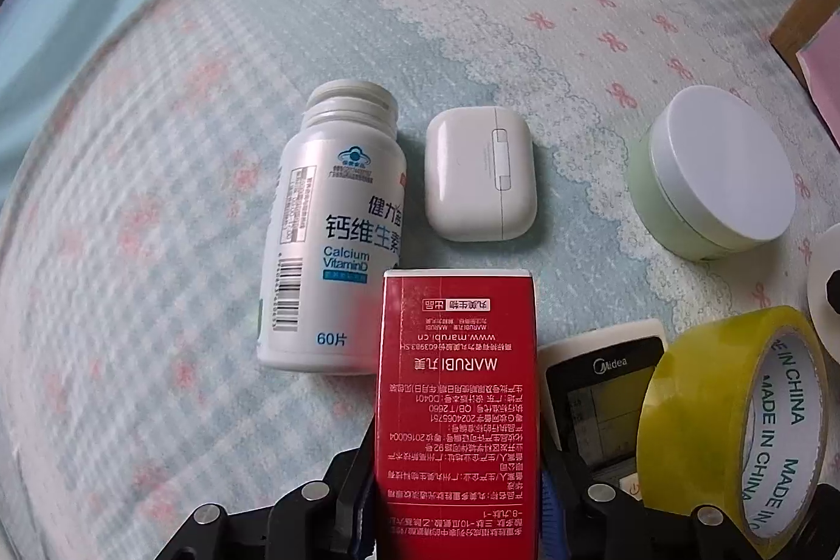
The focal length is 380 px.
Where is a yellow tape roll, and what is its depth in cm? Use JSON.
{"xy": [734, 409], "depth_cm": 8.5}
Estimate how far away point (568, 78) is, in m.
0.146
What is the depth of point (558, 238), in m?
0.146
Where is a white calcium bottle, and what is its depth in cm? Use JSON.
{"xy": [336, 217], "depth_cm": 10.6}
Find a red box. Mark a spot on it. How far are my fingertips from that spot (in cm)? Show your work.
Where the fingertips would meet: at (460, 425), depth ≈ 13.1 cm
Red box: at (457, 362), depth ≈ 9.3 cm
Forward = object depth - fingertip depth = 9.3 - 13.1 = -3.8 cm
Right of the fingertips ≈ 0.0 cm
Down from the fingertips ≈ -2.6 cm
Straight-line distance = √(forward² + right² + down²) = √((-3.8)² + 0.0² + (-2.6)²) = 4.6 cm
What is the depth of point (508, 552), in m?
0.080
